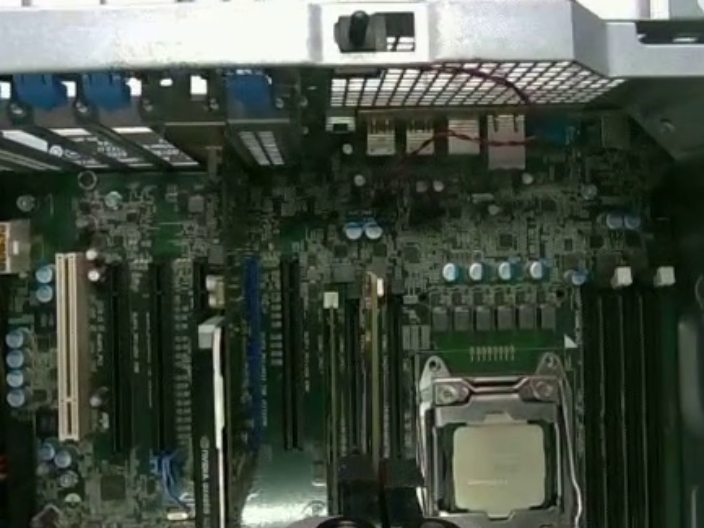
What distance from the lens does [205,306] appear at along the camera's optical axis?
304 mm

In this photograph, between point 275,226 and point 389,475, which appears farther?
point 275,226

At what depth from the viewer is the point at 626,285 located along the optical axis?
0.987 ft

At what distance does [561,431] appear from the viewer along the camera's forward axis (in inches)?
12.31

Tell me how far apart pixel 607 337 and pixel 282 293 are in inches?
6.20

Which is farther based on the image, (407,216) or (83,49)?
(407,216)

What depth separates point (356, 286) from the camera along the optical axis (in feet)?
0.996

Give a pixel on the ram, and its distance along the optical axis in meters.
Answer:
[373,361], 0.305 meters

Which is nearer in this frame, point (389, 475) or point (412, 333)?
point (389, 475)

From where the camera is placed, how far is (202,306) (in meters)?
0.304

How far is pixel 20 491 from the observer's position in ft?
0.939

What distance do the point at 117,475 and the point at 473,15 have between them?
260mm

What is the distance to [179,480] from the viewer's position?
30.4 cm

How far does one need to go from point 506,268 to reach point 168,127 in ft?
0.573

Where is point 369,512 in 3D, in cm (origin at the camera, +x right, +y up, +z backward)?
(0.4, -5.1, -13.5)

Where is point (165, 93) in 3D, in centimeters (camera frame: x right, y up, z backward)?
(-5.8, 5.3, -19.6)

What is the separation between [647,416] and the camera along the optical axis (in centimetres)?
31.5

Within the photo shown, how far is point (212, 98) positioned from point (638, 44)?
0.407ft

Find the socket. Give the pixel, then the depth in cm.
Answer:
(496,467), 30.6 cm
